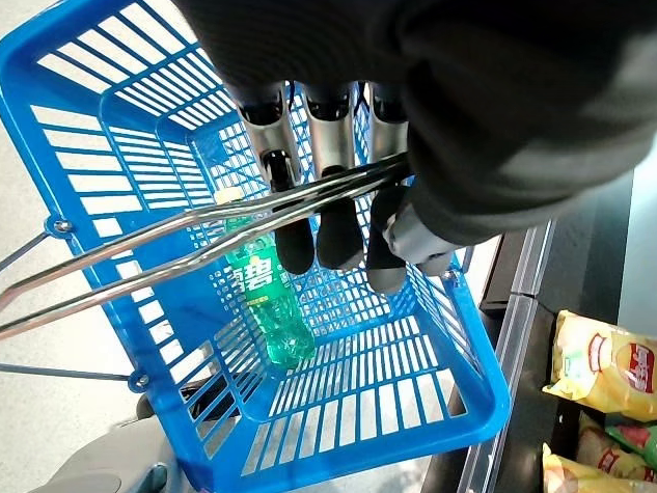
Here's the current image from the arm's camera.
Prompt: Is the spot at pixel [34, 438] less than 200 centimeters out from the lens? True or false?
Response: true

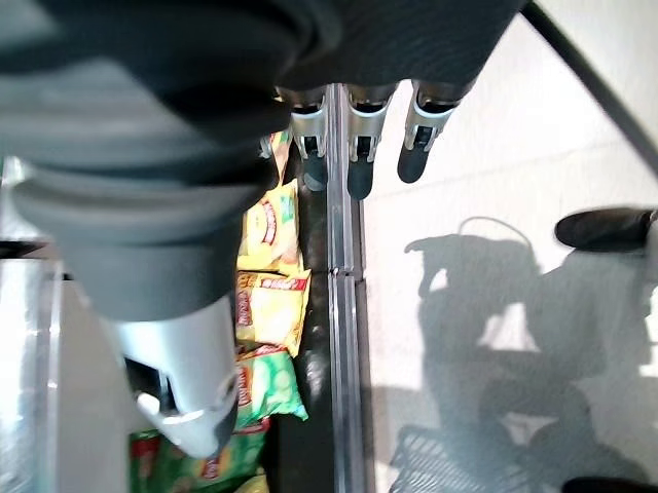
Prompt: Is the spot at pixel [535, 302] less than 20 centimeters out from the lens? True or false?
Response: false

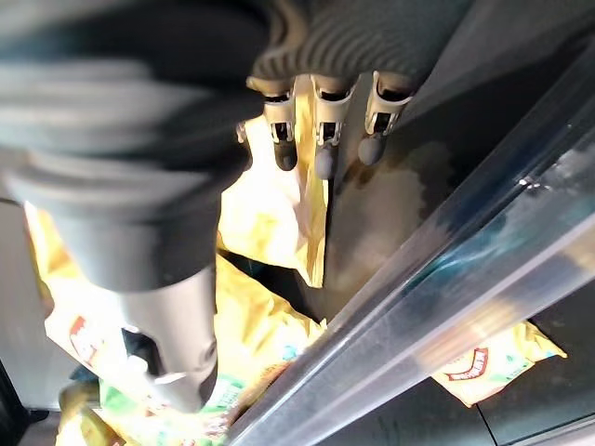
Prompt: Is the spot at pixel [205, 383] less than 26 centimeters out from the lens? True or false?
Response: true

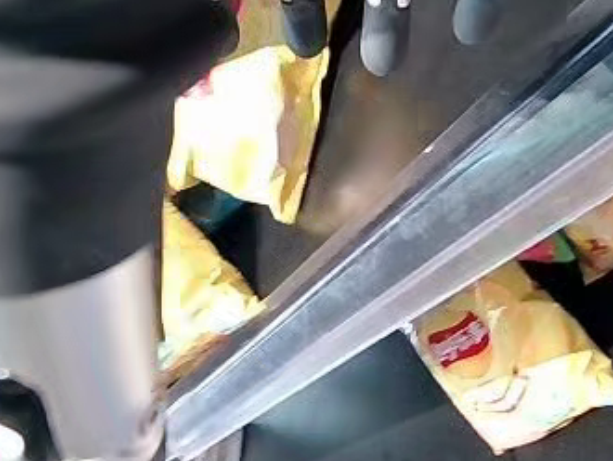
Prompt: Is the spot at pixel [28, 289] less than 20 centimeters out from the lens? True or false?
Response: true

